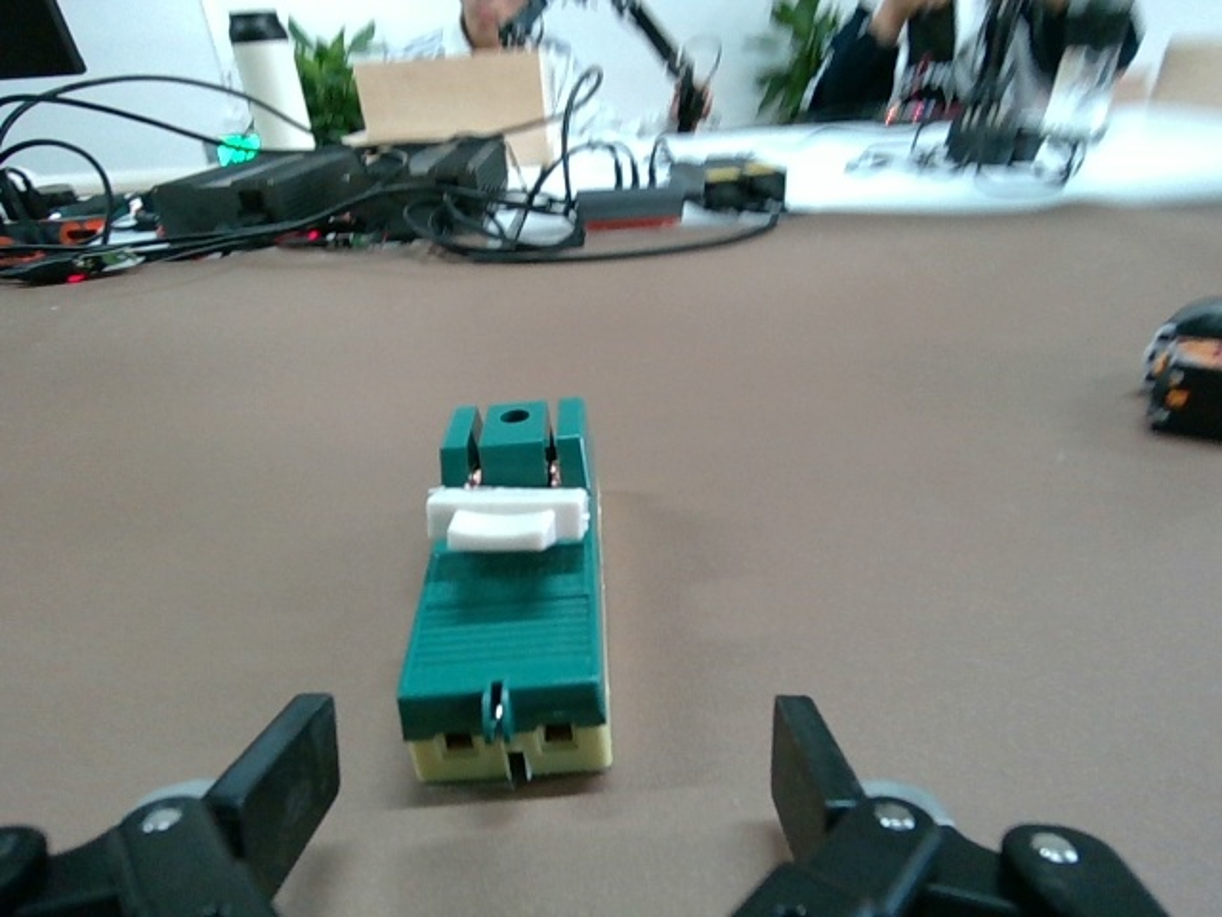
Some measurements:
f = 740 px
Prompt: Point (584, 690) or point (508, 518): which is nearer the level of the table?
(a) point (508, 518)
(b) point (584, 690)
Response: b

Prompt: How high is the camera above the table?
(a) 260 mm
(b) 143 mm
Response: b

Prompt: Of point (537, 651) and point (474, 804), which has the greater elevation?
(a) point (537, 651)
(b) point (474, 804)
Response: a

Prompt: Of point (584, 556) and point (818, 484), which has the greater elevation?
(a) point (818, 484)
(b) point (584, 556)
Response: b

